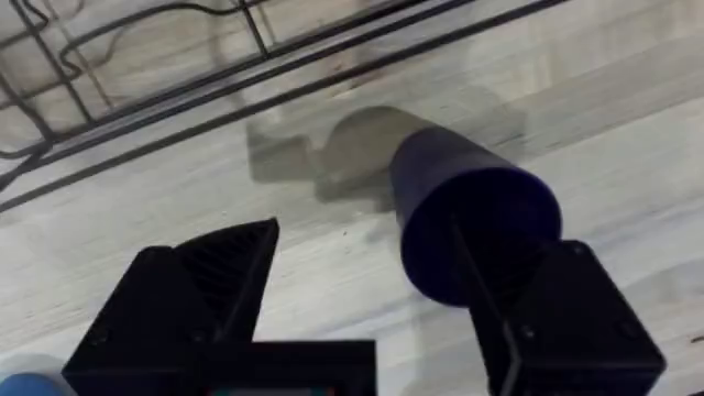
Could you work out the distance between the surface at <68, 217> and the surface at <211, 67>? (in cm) Around 14.6 cm.
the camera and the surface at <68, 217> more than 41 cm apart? no
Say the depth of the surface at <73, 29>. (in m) The camera is 0.227 m from the surface at <73, 29>.
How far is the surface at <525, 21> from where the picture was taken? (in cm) Its depth is about 24.5 cm.
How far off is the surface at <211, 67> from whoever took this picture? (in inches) Approximately 9.5 in.
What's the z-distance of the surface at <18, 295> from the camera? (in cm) Somewhere near 29.5 cm.
